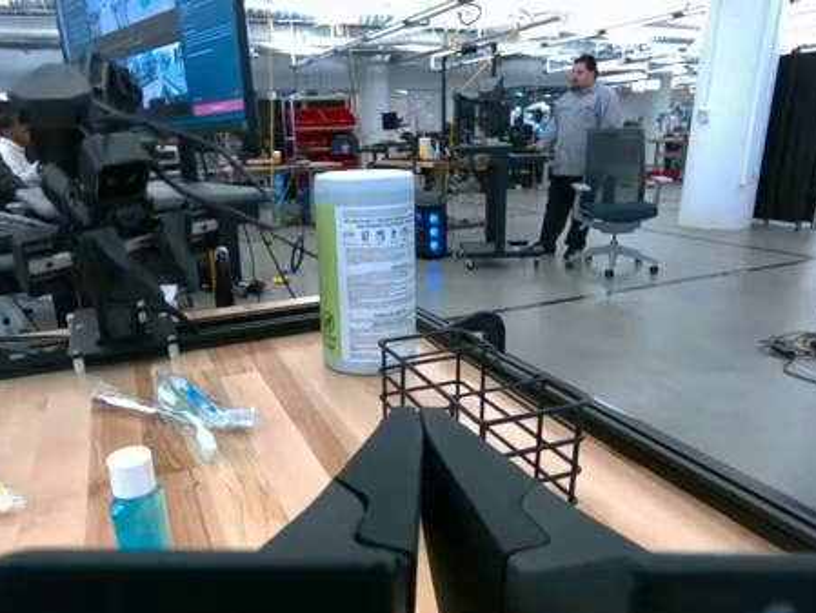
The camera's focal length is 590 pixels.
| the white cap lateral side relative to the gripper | Left |
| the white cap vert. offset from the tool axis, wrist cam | Down: 4.5 inches |
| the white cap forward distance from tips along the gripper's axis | 5.8 inches |
